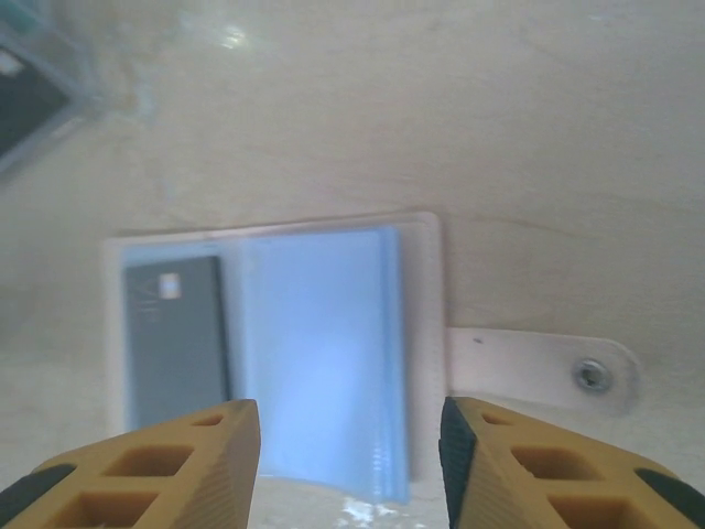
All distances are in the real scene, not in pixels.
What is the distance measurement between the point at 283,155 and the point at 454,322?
96 millimetres

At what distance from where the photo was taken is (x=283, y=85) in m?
0.181

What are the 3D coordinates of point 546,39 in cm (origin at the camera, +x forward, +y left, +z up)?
(14.3, -6.6, 7.4)

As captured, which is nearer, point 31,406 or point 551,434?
point 551,434

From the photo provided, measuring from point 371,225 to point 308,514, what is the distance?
0.390ft

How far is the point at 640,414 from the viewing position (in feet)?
0.434

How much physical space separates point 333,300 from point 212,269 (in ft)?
0.191

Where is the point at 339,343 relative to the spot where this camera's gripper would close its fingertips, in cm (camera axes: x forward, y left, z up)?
(7.1, 0.5, 0.3)

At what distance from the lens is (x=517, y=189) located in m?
0.146

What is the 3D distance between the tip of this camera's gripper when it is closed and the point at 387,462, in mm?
76

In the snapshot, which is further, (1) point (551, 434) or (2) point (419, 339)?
(2) point (419, 339)

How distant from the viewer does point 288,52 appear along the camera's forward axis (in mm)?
180

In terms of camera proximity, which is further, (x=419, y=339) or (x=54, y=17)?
(x=54, y=17)

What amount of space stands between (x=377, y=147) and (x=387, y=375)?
0.280 feet

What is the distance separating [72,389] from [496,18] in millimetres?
261

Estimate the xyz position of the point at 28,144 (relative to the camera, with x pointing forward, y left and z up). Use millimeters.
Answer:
(232, 173, 63)

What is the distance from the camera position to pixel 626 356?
134 mm

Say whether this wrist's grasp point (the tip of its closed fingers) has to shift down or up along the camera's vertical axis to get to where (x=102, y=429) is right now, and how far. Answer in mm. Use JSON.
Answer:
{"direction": "down", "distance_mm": 51}

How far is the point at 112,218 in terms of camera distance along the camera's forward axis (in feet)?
0.711

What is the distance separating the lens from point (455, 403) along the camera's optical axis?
0.087 metres

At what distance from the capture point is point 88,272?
223mm

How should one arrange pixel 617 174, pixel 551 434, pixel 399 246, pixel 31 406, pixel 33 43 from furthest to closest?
pixel 31 406, pixel 33 43, pixel 399 246, pixel 617 174, pixel 551 434

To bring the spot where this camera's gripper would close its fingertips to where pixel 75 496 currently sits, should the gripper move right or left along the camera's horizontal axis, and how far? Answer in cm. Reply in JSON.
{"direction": "left", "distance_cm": 3.7}

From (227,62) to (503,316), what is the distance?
15.8cm

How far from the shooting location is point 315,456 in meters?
0.168

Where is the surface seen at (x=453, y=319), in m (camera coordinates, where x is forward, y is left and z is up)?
(0.154, -0.037, -0.020)

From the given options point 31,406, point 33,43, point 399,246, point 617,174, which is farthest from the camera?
point 31,406
